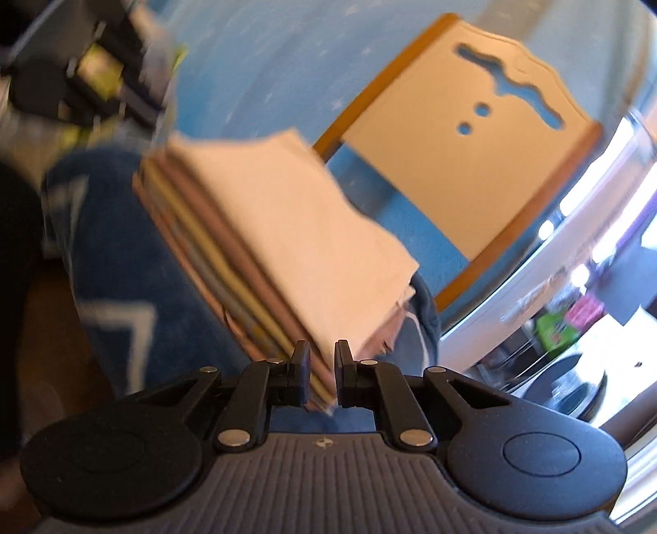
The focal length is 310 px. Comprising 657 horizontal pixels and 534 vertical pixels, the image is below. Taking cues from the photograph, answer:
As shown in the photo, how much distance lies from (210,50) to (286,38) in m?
0.18

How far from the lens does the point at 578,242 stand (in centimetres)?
35.4

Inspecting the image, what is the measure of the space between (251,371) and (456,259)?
436 mm

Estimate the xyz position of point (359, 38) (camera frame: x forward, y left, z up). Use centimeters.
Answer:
(43.3, -5.8, 44.5)

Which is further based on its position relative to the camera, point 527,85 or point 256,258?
point 527,85

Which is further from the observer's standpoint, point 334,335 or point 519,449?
point 334,335

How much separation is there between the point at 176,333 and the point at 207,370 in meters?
0.07

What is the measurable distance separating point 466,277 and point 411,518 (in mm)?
423

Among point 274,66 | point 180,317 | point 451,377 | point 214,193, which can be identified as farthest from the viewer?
point 274,66

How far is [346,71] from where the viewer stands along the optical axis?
1.517 ft

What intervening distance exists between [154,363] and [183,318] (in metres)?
0.03

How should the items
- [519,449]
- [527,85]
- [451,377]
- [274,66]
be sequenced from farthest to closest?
[274,66] → [527,85] → [451,377] → [519,449]

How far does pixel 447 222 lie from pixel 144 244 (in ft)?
1.28

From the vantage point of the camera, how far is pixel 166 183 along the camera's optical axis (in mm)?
182

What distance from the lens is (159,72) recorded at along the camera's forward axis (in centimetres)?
37.8

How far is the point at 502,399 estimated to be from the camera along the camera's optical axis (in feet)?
0.23

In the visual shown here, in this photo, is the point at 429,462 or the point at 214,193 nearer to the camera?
the point at 429,462

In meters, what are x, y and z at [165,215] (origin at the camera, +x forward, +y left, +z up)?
(0.179, 0.107, 0.043)

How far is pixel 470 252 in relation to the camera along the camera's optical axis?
40.6cm

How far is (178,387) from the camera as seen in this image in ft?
0.25

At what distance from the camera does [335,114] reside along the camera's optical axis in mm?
496

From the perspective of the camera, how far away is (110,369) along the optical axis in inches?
5.12

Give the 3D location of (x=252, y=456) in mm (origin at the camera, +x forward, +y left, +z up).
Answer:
(51, 15, -34)
